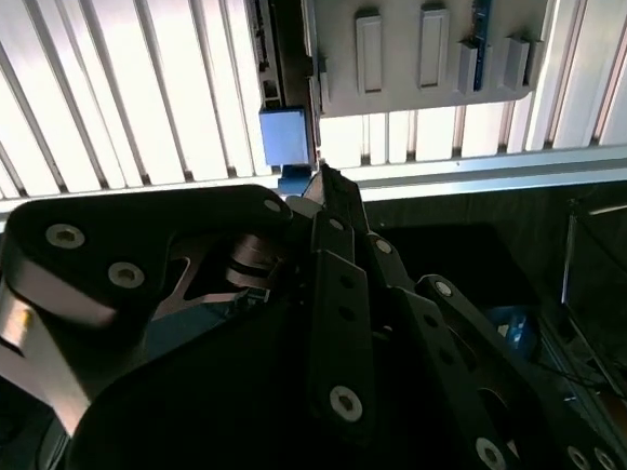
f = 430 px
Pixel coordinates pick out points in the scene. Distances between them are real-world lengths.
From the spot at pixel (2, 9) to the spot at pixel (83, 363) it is 0.35 meters.
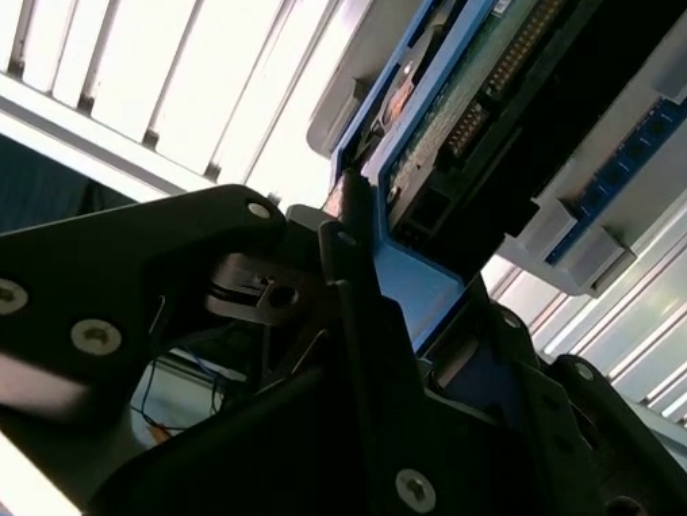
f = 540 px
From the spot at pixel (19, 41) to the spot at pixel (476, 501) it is 0.33 meters.
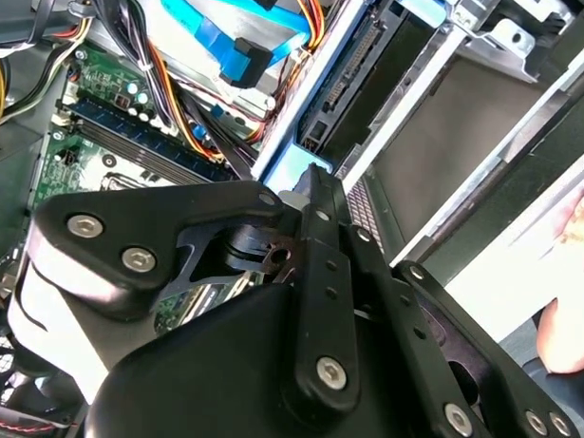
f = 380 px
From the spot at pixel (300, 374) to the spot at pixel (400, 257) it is 0.13 meters.
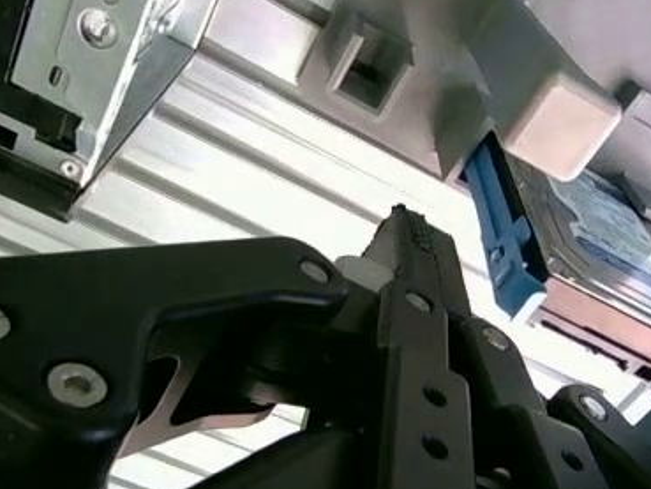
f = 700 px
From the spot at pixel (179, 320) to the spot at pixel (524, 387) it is 0.06 meters.
